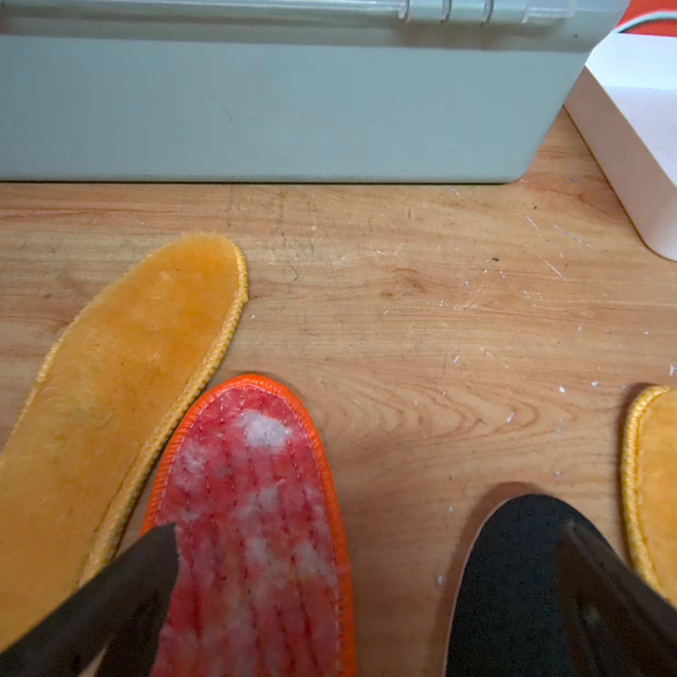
[INFO] left/right shift for the storage box at [119, 90]: 0.128 metres left
[INFO] the red insole left/right of gripper: left
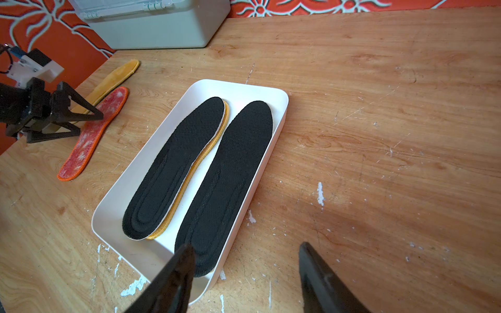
[INFO] left/right shift for the black insole at [213, 211]: 0.040 metres left
